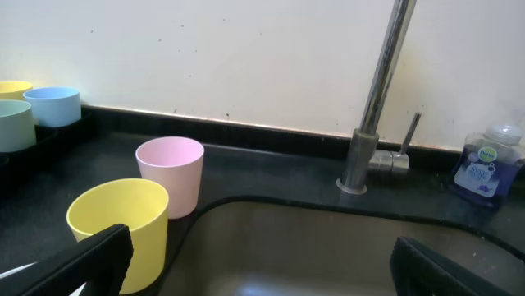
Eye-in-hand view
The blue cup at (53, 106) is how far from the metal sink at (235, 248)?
37.9 cm
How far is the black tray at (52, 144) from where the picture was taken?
43.0 cm
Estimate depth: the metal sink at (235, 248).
41.1 cm
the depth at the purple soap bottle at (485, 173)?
45.3 cm
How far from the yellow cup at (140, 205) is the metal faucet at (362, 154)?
31.7 cm
